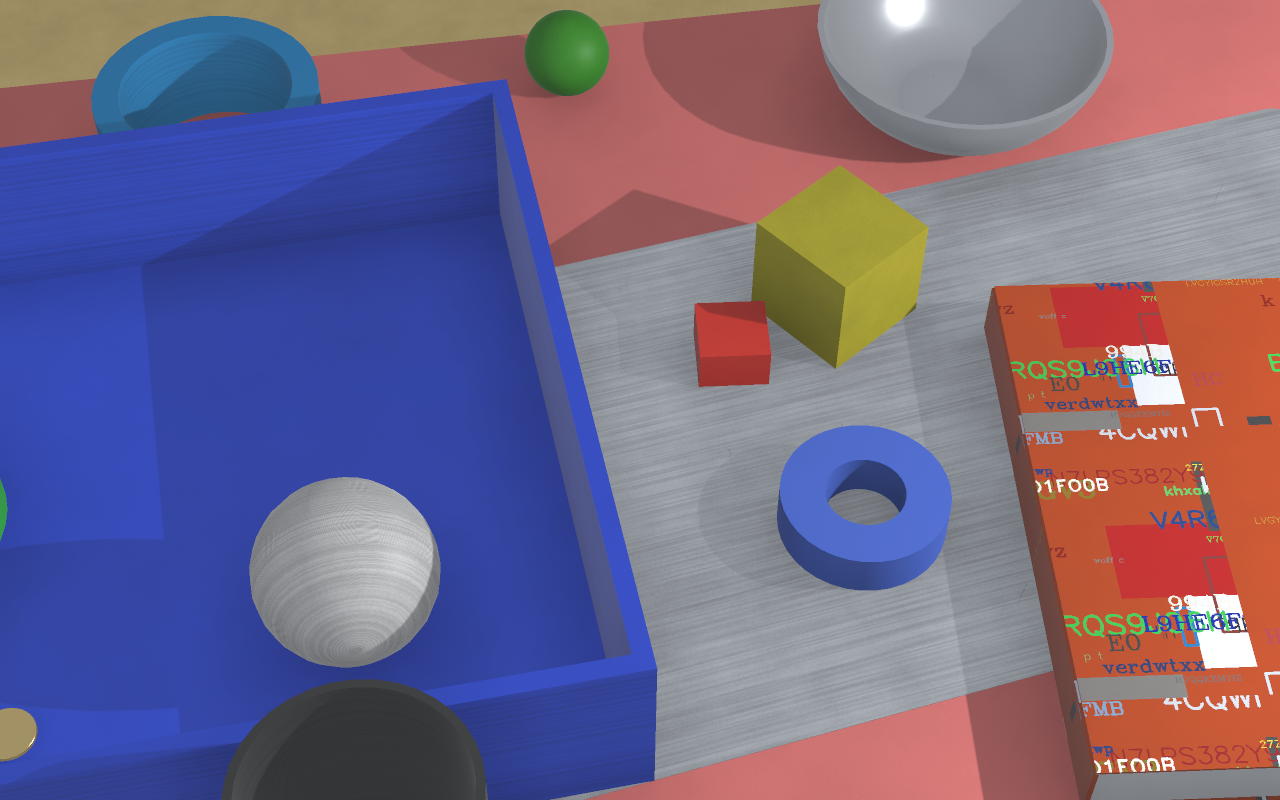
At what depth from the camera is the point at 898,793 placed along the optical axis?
76.0cm

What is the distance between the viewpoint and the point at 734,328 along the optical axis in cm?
87.7

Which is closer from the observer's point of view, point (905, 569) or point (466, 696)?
point (466, 696)

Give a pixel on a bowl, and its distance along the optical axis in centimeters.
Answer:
(966, 67), 100.5 centimeters

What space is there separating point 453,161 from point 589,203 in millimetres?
71

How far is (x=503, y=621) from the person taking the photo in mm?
802

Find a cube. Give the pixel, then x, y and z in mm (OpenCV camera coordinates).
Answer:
[838,265], at (81, -55, 857)

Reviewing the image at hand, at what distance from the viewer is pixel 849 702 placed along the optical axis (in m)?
0.784

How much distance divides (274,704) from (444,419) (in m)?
0.147

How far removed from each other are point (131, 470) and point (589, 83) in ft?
0.933

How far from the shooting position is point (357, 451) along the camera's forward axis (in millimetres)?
855

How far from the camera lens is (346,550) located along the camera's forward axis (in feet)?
2.433

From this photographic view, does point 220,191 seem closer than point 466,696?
No

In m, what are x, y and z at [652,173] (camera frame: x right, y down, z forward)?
(0.006, -0.104, 0.963)

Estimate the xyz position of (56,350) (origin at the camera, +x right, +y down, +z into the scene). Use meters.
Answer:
(-0.246, -0.021, 0.888)

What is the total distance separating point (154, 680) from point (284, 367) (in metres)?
0.157

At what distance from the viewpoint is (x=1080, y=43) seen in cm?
98.0

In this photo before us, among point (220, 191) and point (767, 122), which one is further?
point (767, 122)

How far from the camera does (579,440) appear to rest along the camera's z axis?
767 mm
